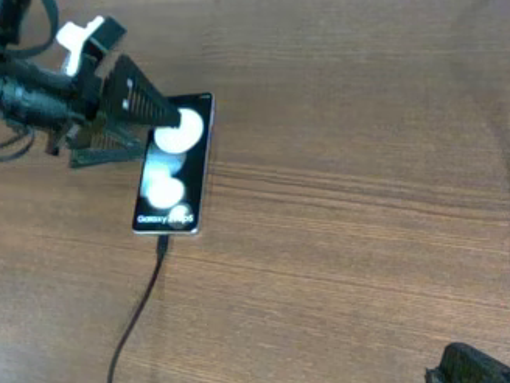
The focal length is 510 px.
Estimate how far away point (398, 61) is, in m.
0.518
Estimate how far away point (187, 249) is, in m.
0.490
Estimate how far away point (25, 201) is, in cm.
58.0
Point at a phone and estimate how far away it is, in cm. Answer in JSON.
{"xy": [173, 175], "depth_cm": 52.9}
